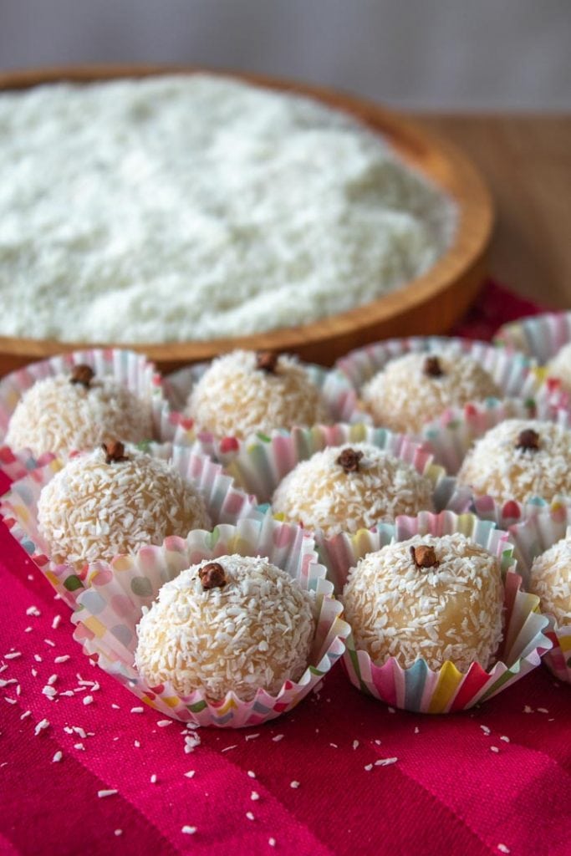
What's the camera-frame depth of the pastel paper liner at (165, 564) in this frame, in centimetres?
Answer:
28.5
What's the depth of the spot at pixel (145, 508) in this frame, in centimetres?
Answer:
28.9
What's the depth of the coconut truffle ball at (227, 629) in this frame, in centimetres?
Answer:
26.4
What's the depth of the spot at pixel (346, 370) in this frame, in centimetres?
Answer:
36.4
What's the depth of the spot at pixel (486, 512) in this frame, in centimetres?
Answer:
30.8
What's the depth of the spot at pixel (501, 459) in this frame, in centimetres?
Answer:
31.1
